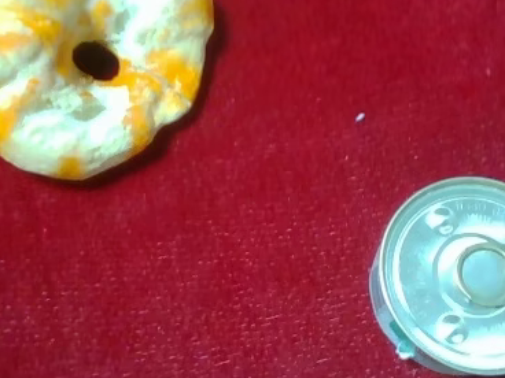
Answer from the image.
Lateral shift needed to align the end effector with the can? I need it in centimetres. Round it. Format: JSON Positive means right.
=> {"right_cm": 7}
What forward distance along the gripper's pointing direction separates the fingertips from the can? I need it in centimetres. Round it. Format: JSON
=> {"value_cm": 14}
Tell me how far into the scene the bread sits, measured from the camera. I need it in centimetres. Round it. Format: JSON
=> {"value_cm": 31}
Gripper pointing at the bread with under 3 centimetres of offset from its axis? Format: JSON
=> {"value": false}
